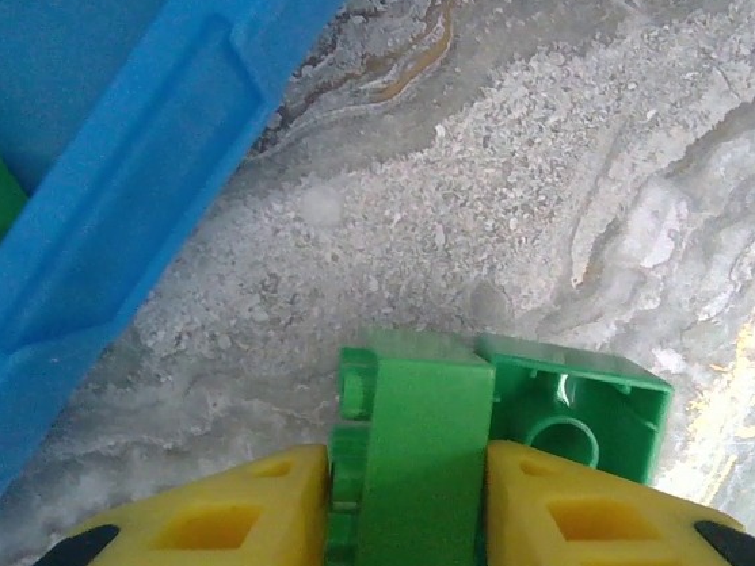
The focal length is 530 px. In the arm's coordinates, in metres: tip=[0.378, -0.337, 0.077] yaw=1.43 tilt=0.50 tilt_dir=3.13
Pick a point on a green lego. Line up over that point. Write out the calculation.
Green lego: at (422, 450)
Where the gripper would land: (401, 472)
Gap right in the picture ≈ 0.004 m
Gap up in the picture ≈ 0.007 m
Picture right, in the arm's axes = (cos(yaw), sin(yaw)) = (cos(1.43), sin(1.43)) = (0.140, 0.990)
Picture up, in the arm's axes = (-sin(yaw), cos(yaw)) = (-0.990, 0.140)
Move = gap right × picture right + gap up × picture up = 0.004 × (0.140, 0.990) + 0.007 × (-0.990, 0.140) = (-0.006, 0.005) m
Goal = tip + move = (0.378, -0.337) + (-0.006, 0.005) = (0.372, -0.332) m
Length of the move = √((-0.006)² + 0.005²) = 0.008 m
Lined up before the move (within 0.02 m)? 0.008 < 0.02, so yes
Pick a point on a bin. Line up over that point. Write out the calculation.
Bin: at (132, 191)
Where the gripper would land: (401, 472)
Gap right in the picture ≈ -0.052 m
Gap up in the picture ≈ 0.051 m
Picture right, in the arm's axes = (cos(yaw), sin(yaw)) = (cos(1.43), sin(1.43)) = (0.140, 0.990)
Picture up, in the arm's axes = (-sin(yaw), cos(yaw)) = (-0.990, 0.140)
Move = gap right × picture right + gap up × picture up = -0.052 × (0.140, 0.990) + 0.051 × (-0.990, 0.140) = (-0.058, -0.044) m
Goal = tip + move = (0.378, -0.337) + (-0.058, -0.044) = (0.320, -0.381) m
Length of the move = √((-0.058)² + (-0.044)²) = 0.073 m
Lined up before the move (within 0.02 m)? 0.073 ≥ 0.02, so no
